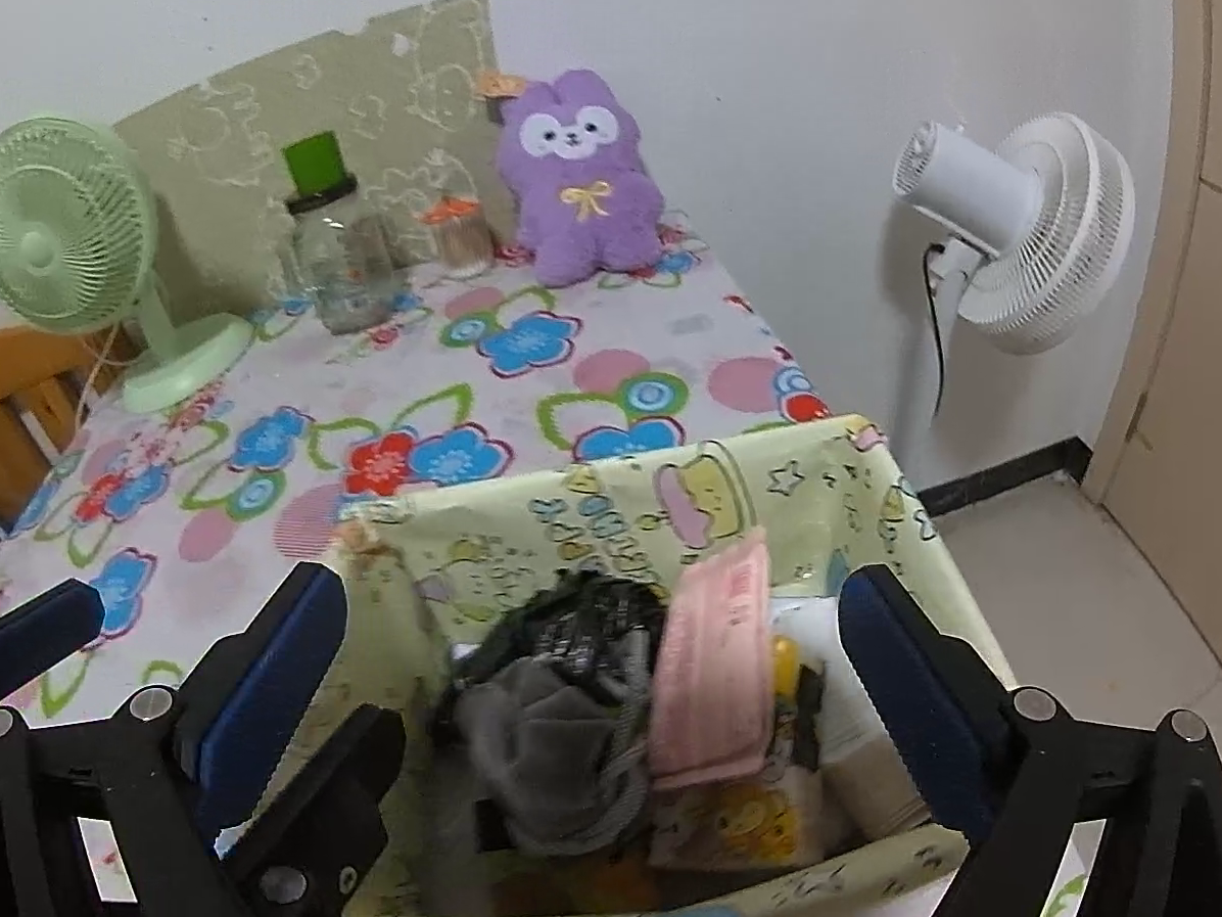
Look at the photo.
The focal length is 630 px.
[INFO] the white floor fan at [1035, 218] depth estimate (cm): 51.9
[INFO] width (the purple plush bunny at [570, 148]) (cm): 12.1
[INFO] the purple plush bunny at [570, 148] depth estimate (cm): 54.0
